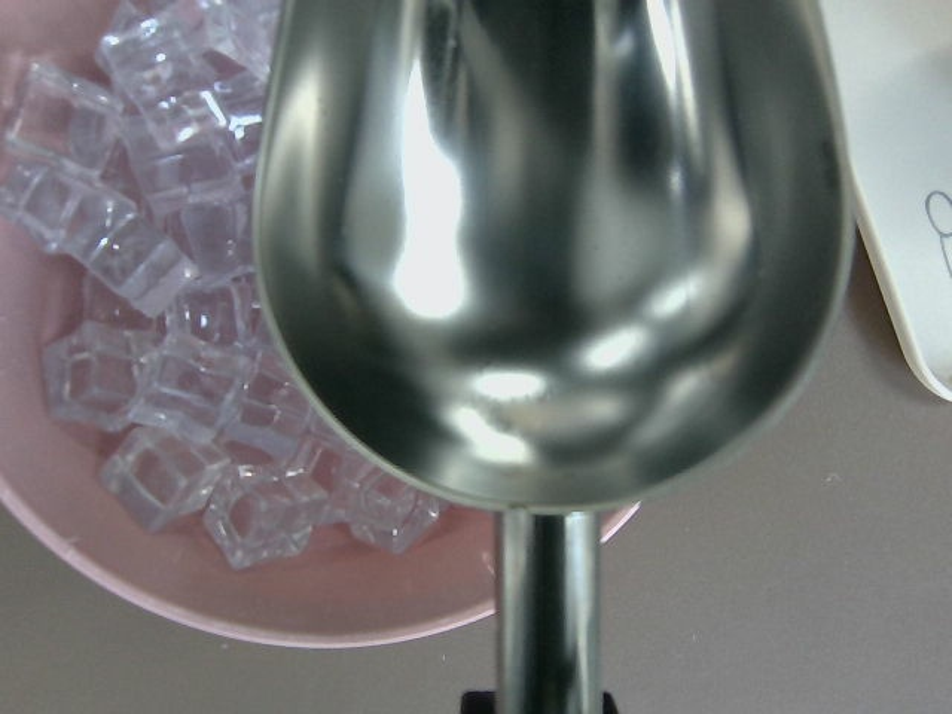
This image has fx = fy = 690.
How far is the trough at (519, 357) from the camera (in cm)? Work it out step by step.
Real size ≈ 10.2 cm
Edges: (289, 357), (812, 357)
Size in pixels = 812 − 289 = 523 px
Depth = focal length × real size ÷ size in pixels = 690 × 10.2 ÷ 523 = 13.5 cm
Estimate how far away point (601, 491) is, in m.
0.116
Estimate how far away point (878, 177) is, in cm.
28.7
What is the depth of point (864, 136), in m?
0.287
